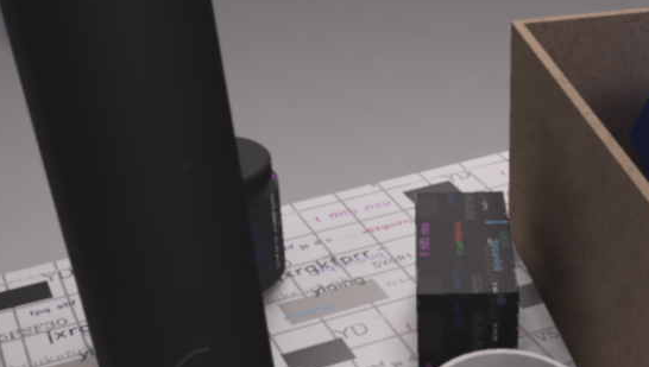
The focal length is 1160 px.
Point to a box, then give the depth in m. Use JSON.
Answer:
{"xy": [462, 277], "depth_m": 0.701}

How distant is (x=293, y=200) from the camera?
9.186 ft

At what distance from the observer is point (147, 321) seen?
0.244m

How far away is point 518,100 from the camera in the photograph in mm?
807

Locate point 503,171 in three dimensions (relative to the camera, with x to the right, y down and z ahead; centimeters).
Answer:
(15.0, -1.0, 97.4)

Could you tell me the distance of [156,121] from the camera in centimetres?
22.2

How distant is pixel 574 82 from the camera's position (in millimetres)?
825

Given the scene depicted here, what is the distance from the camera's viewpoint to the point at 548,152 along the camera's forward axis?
29.27 inches

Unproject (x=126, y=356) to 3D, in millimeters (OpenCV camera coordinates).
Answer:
(-43, 38, 252)

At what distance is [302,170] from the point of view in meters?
2.937

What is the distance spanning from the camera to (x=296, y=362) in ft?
2.472
